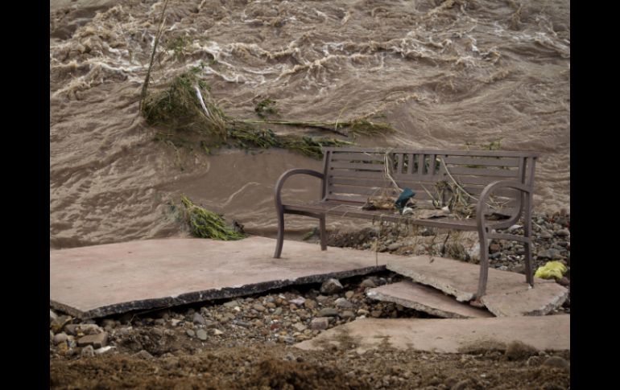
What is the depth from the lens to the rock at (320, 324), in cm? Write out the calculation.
Opposite edges: (310, 323), (328, 323)
True size across the line of sight ≈ 12.9 cm
Apparent size = 328 - 310 = 18 px
Focal length ≈ 630 px
Distance from the camera = focal length × true size / apparent size = 630 × 12.9 / 18 = 451.5 cm
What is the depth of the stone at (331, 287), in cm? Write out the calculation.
Opposite edges: (320, 287), (343, 287)
True size across the line of sight ≈ 18.0 cm
Apparent size = 343 - 320 = 23 px
Distance from the camera = focal length × true size / apparent size = 630 × 18.0 / 23 = 493.0 cm
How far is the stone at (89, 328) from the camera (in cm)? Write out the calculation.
Opposite edges: (76, 328), (103, 329)
True size across the line of sight ≈ 16.0 cm
Apparent size = √((103 - 76)² + (329 - 328)²) = 27 px
Distance from the camera = focal length × true size / apparent size = 630 × 16.0 / 27 = 373.3 cm
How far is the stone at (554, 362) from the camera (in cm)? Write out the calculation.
Opposite edges: (543, 361), (569, 365)
True size across the line of sight ≈ 12.2 cm
Apparent size = √((569 - 543)² + (365 - 361)²) = 26 px
Distance from the camera = focal length × true size / apparent size = 630 × 12.2 / 26 = 295.6 cm
